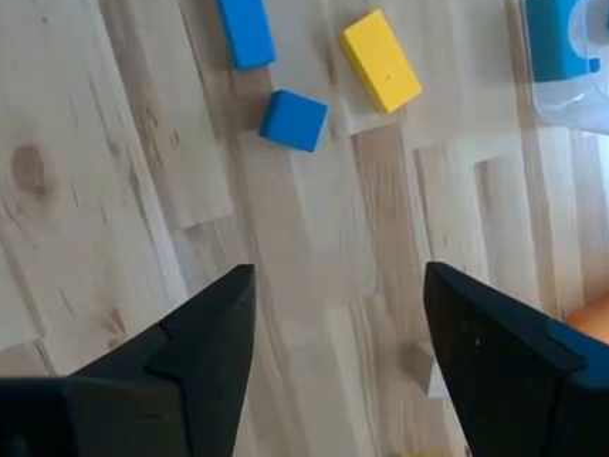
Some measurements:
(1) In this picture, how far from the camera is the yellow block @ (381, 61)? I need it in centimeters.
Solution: 29.6
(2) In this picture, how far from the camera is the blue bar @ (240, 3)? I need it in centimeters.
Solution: 26.8
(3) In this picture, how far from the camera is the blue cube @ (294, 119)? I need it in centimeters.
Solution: 27.6
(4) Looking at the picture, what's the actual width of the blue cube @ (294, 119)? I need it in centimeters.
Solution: 3.6
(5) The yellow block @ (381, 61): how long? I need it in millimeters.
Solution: 61
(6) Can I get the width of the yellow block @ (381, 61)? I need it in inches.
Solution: 1.3
